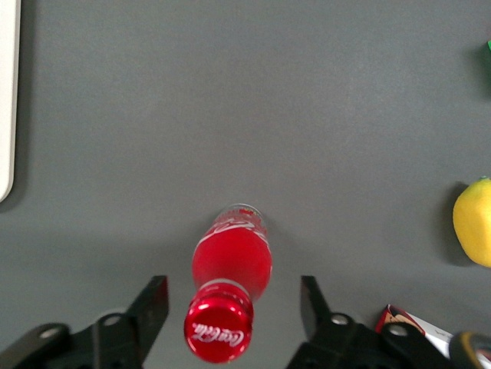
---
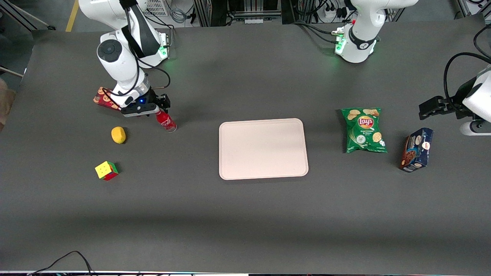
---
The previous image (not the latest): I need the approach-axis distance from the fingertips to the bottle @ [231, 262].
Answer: 10 mm
